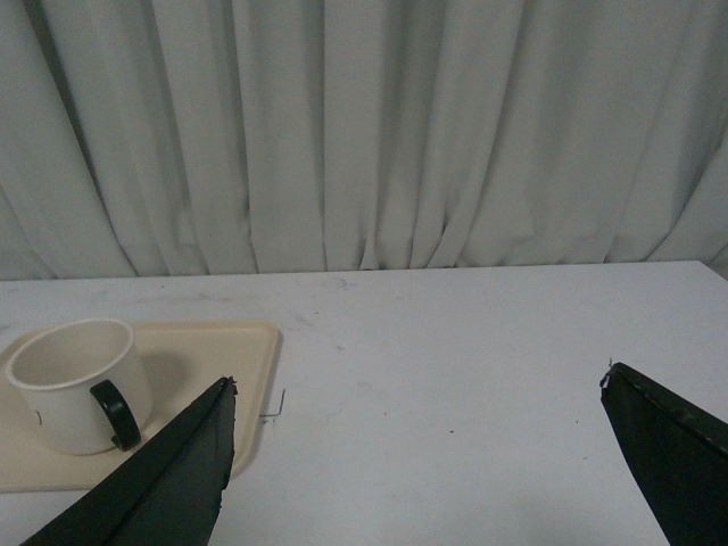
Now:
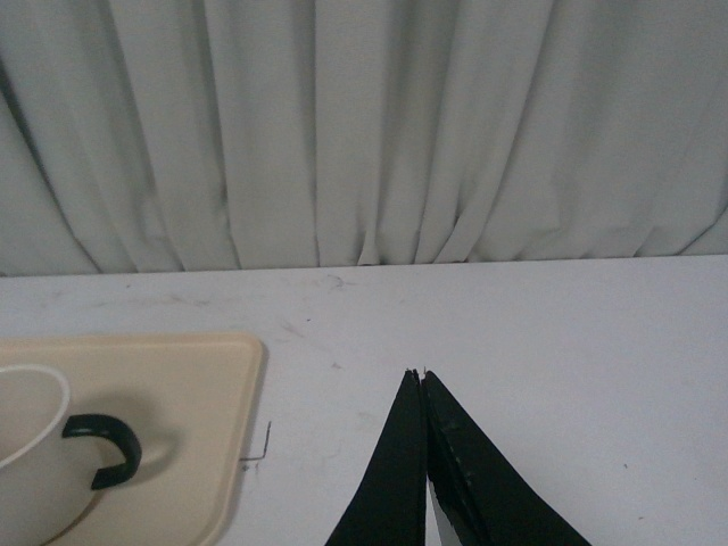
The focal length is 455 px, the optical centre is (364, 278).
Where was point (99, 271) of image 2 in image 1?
[137, 274]
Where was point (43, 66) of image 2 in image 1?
[108, 104]
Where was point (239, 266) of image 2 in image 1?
[257, 271]
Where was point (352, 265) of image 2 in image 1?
[354, 270]
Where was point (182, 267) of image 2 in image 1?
[208, 272]
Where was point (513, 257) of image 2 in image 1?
[496, 263]
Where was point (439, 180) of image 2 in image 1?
[427, 194]
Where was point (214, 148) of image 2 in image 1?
[240, 168]
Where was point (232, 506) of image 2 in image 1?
[254, 448]
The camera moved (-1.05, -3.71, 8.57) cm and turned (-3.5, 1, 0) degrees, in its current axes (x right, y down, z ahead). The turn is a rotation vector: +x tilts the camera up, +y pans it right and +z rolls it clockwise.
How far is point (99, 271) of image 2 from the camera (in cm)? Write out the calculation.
In image 1: (137, 274)
Lens distortion: small
Without the rotation = (137, 274) rotated by (3.5, -1, 0) degrees = (126, 246)
Disparity in x = 126 − 99 = 27 px
Pixels from centre = 126 − 364 = -238 px
Depth = (focal length × move right − pixels from centre × move ahead) / disparity = (455 × (-1.05) − (-238) × 8.57) / 27 = (-477.75 − (-2039.66)) / 27 = 1561.91 / 27 = 57.8 cm
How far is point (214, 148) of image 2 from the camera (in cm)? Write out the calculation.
In image 1: (240, 168)
Lens distortion: small
Without the rotation = (240, 168) rotated by (3.5, -1, 0) degrees = (229, 137)
Disparity in x = 229 − 214 = 15 px
Pixels from centre = 229 − 364 = -135 px
Depth = (focal length × move right − pixels from centre × move ahead) / disparity = (455 × (-1.05) − (-135) × 8.57) / 15 = (-477.75 − (-1156.95)) / 15 = 679.2 / 15 = 45.3 cm
